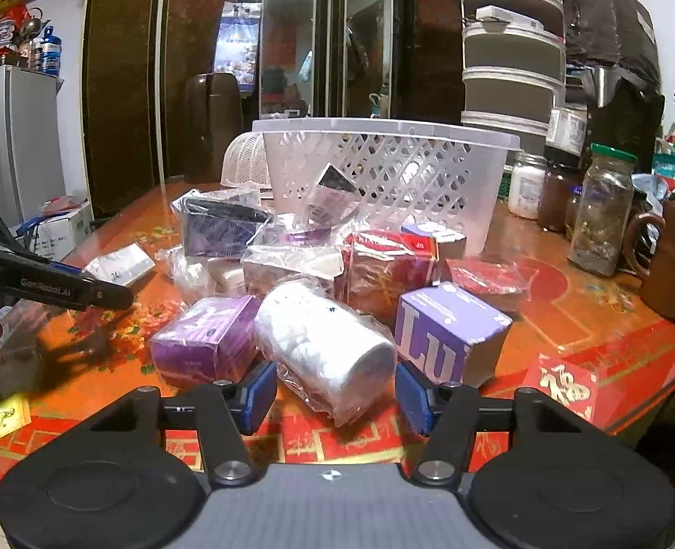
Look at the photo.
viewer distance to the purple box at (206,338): 5.9 in.
